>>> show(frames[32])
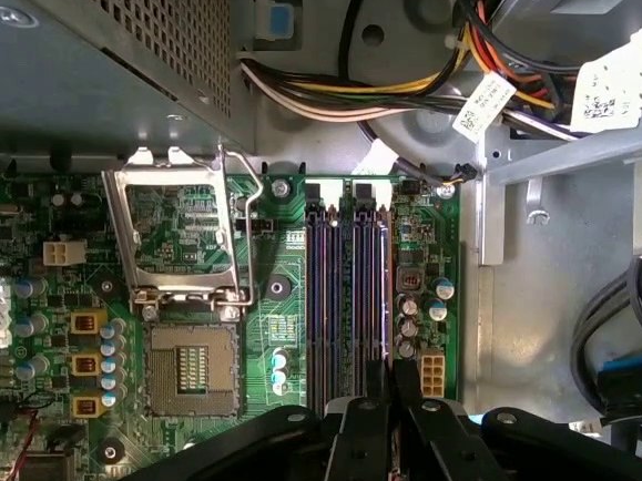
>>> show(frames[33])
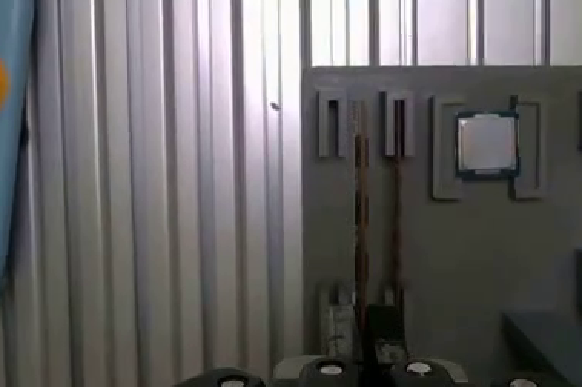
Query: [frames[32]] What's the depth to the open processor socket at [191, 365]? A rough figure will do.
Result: 193 mm
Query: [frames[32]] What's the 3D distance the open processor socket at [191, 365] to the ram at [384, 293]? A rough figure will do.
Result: 91 mm
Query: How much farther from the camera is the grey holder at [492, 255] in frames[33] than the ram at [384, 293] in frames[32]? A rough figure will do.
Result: 169 mm
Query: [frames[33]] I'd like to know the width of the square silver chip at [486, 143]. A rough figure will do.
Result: 34 mm
